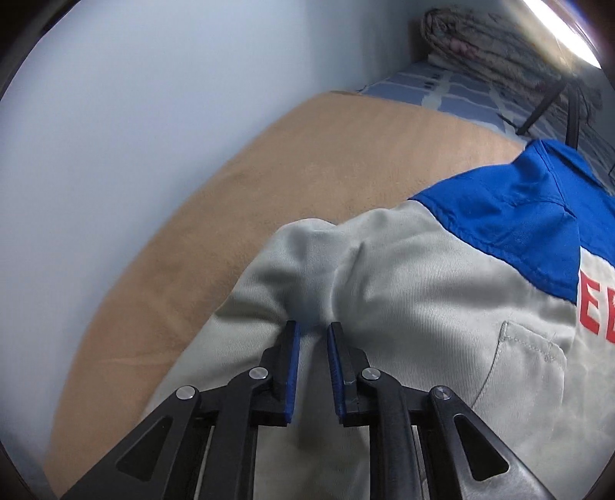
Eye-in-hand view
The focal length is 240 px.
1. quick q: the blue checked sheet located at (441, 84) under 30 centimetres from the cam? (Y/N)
N.
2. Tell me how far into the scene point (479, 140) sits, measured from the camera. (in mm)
235 millimetres.
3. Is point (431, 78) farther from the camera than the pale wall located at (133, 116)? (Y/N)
Y.
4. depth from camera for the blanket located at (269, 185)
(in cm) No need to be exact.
22 centimetres.
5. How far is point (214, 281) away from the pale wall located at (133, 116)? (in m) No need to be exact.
0.19 metres.
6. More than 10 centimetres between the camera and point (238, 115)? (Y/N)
Y.
